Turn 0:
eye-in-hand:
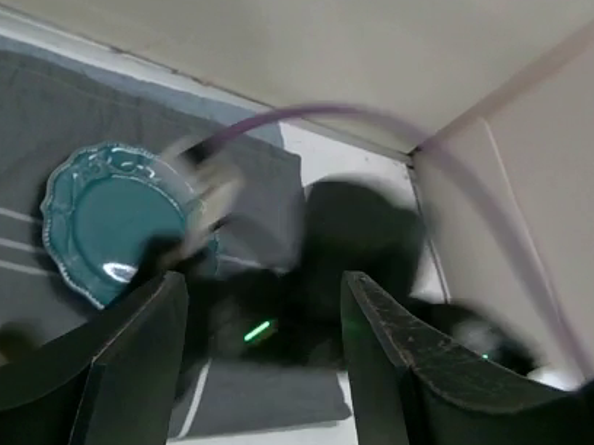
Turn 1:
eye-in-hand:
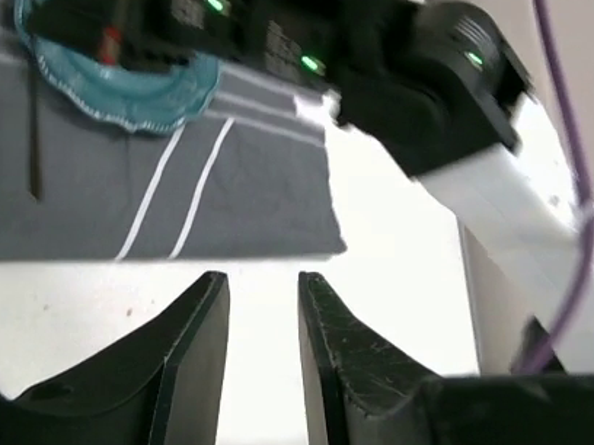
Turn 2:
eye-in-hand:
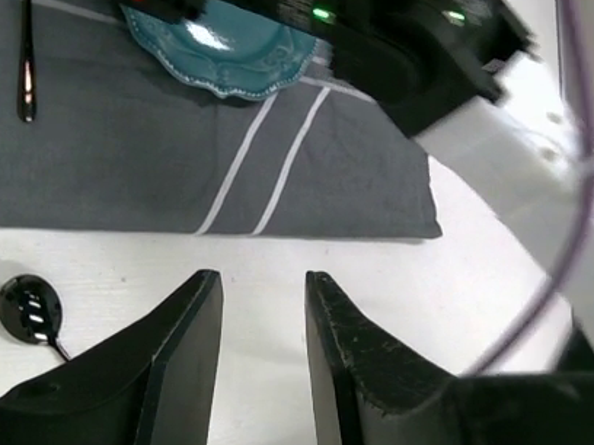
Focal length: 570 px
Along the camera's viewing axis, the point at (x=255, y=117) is nineteen inches out.
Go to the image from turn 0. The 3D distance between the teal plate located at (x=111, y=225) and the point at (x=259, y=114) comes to thirteen inches.
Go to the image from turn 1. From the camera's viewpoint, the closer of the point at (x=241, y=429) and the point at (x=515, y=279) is the point at (x=515, y=279).
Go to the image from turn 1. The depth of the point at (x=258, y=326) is twenty-three inches.
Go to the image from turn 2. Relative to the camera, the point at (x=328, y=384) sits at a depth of three inches.
